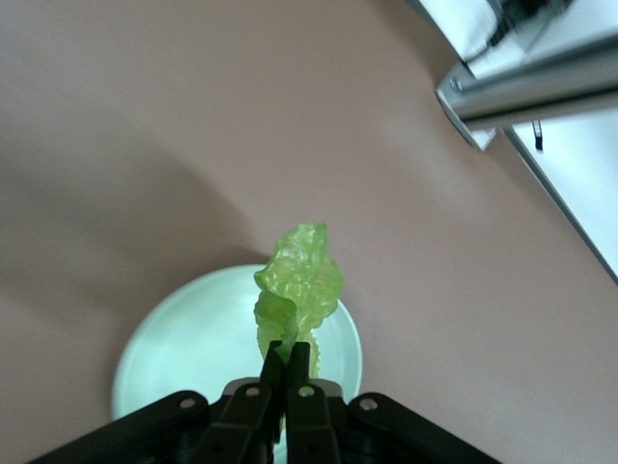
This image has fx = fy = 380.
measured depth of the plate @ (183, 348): 29 cm
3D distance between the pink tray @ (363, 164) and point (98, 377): not in this picture
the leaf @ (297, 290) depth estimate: 17 cm
